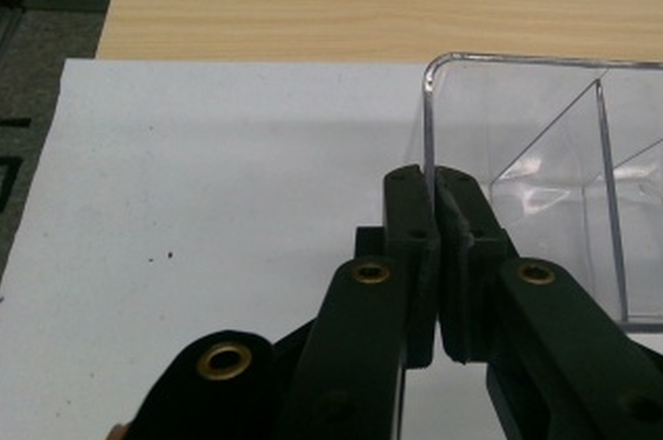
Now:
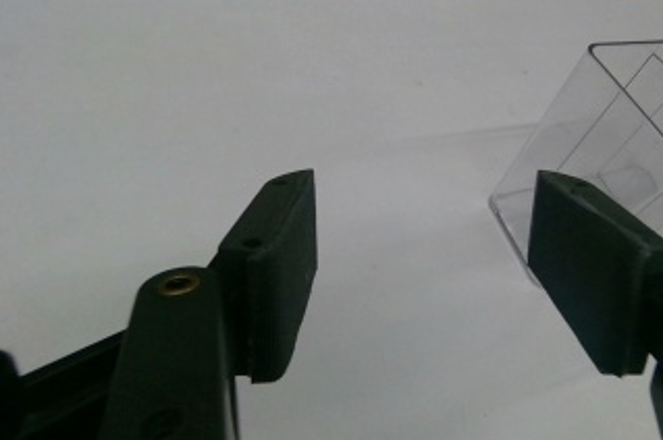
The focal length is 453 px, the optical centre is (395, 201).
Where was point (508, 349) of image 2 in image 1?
out of view
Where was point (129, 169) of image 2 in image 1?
hidden
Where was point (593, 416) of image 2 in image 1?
out of view
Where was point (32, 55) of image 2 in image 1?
[276, 180]
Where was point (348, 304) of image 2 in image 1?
out of view
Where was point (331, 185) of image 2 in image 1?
hidden
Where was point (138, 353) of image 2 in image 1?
on the gripper
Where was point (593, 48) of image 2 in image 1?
out of view
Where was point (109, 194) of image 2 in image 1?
hidden
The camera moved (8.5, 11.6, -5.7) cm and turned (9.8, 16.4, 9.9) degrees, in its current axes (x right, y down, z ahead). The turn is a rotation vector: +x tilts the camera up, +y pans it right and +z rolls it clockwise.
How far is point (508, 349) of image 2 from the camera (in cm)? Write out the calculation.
Match in image 1: out of view, so can't triangulate
Depth ≈ 20.7 cm
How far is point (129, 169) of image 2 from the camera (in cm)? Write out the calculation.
Match in image 1: hidden, so can't triangulate
Depth ≈ 21.3 cm
